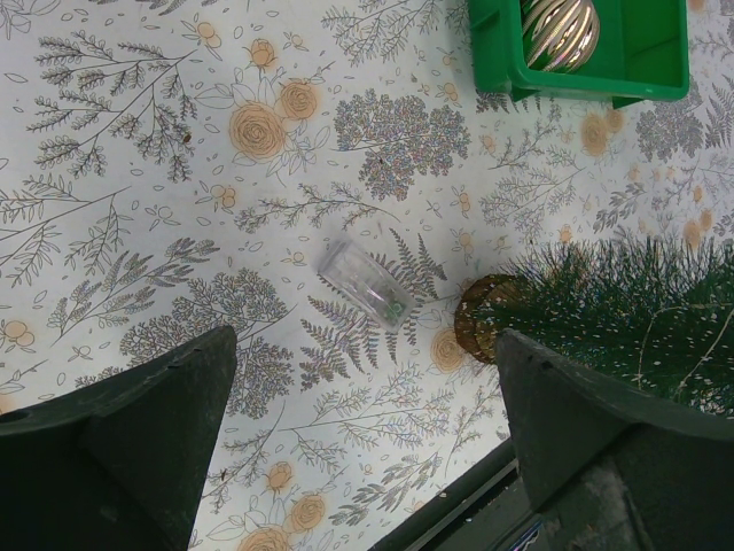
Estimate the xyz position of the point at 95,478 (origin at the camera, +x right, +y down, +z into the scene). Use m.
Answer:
(-0.045, 0.033, 0.073)

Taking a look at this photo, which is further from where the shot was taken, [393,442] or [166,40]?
[393,442]

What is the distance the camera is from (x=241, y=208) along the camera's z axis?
310 mm

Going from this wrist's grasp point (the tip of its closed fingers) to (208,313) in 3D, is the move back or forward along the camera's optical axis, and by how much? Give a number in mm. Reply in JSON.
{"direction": "forward", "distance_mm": 152}

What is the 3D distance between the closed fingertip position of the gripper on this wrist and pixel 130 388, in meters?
0.08

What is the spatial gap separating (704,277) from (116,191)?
34.3 centimetres

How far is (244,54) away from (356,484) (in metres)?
0.33

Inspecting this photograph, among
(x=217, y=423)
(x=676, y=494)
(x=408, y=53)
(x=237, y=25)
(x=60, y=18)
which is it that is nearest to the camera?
(x=676, y=494)

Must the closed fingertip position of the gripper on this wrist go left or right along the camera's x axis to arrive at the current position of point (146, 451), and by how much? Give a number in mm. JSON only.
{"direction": "left", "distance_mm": 43}

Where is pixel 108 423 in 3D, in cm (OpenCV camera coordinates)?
(-4.5, 2.5, 7.7)

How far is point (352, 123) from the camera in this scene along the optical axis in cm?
34.8

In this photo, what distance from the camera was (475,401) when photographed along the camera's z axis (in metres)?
0.41

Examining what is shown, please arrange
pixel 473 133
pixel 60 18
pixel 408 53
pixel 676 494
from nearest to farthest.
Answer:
1. pixel 676 494
2. pixel 60 18
3. pixel 408 53
4. pixel 473 133

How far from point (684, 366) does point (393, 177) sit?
0.773ft

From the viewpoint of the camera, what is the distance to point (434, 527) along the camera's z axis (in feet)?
1.30

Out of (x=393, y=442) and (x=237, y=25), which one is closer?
(x=237, y=25)

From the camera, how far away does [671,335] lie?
235mm

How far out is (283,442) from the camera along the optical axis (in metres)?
0.33

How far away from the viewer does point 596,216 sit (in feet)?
1.59

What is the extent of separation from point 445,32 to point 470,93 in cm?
5.6

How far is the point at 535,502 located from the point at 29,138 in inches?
12.14

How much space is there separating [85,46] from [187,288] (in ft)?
0.52

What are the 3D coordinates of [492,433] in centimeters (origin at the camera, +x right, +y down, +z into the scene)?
(11.7, 14.5, 42.1)

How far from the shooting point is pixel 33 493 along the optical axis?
0.06 m

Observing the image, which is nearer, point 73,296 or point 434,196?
point 73,296

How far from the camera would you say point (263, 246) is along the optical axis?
31.7 centimetres

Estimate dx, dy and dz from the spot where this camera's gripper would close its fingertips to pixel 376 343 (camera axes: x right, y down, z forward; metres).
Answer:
(0.008, 0.032, 0.213)
